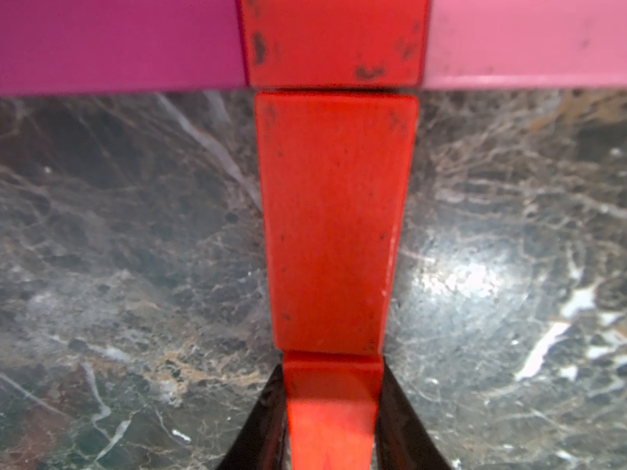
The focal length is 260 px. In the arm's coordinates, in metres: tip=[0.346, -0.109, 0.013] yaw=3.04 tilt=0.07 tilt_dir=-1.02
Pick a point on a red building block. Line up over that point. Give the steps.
Red building block: pixel (332, 390)
Spot straight below the gripper: (331, 376)
Error right in the image ≈ 0.001 m
Error up in the image ≈ 0.011 m (measured parallel to the ground, though from here the point appears below the landing spot)
Image right, in the arm's axes = (cos(yaw), sin(yaw)) = (cos(3.04), sin(3.04)) = (-0.995, 0.101)
Image up, in the arm's axes = (-sin(yaw), cos(yaw)) = (-0.101, -0.995)
Move = error right · image right + error up · image up = 0.001 · (-0.995, 0.101) + 0.011 · (-0.101, -0.995) = (-0.002, -0.011) m
Target = tip + move = (0.346, -0.109) + (-0.002, -0.011) = (0.344, -0.120) m
Distance to move = √((-0.002)² + (-0.011)²) = 0.011 m
Already lined up (within 0.02 m)? 0.011 < 0.02, so yes
